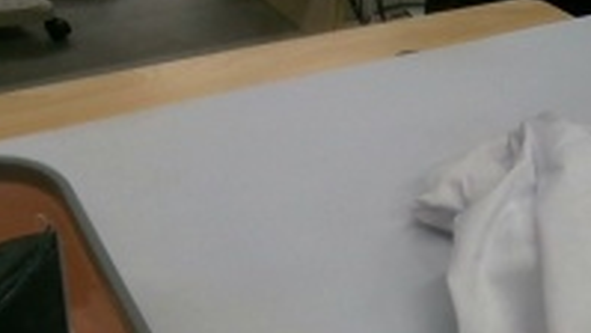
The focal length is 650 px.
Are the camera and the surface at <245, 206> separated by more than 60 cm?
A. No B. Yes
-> A
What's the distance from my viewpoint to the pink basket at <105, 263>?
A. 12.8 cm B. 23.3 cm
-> B
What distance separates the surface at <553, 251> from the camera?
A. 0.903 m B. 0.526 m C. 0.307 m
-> C
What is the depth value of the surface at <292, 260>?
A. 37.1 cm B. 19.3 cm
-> A
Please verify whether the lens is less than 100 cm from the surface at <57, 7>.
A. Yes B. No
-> B
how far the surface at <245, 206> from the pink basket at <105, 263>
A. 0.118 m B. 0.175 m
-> B
